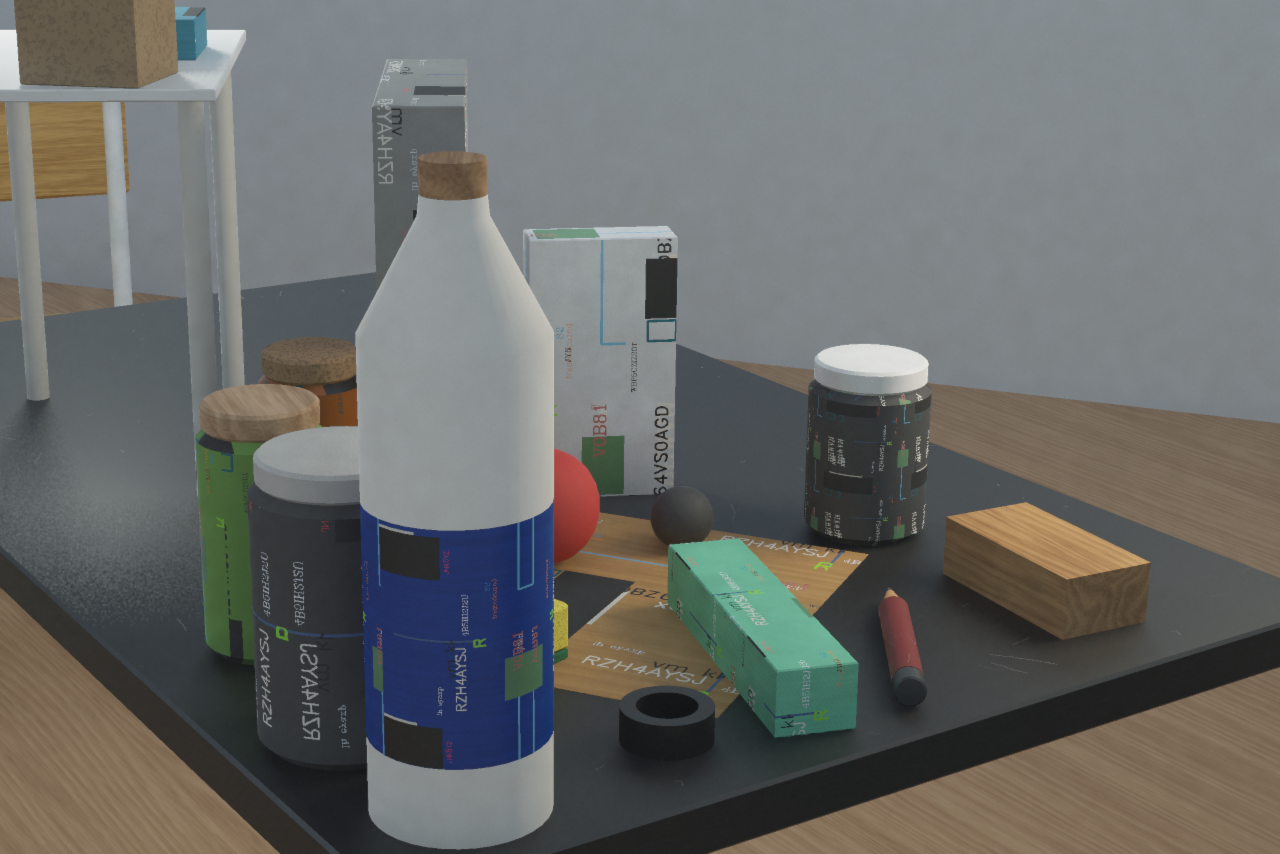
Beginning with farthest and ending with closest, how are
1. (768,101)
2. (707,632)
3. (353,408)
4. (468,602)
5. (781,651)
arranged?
(768,101) > (353,408) > (707,632) > (781,651) > (468,602)

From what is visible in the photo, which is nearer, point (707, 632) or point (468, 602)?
point (468, 602)

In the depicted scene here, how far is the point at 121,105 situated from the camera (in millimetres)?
3299

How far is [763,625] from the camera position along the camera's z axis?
114.5cm

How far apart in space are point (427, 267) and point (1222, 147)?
3682mm

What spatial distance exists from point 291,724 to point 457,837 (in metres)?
0.12

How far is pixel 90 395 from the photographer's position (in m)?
1.67

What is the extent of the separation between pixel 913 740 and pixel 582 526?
0.28 m

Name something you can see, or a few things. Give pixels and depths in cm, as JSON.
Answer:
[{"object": "block", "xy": [1046, 570], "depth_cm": 123.4}, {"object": "marker", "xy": [901, 650], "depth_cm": 116.8}]

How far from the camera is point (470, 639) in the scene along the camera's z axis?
37.62 inches

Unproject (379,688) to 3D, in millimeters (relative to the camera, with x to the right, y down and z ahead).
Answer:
(-118, 119, 979)

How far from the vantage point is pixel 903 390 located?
1.34 metres

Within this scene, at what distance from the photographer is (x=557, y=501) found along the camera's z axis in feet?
4.24

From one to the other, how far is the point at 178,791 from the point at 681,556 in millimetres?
1749

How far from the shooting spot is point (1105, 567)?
1.24 m

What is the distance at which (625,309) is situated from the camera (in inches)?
55.80

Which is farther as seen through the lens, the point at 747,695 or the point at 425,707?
the point at 747,695

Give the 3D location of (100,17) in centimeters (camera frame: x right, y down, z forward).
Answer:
(-33.2, -25.2, 132.7)
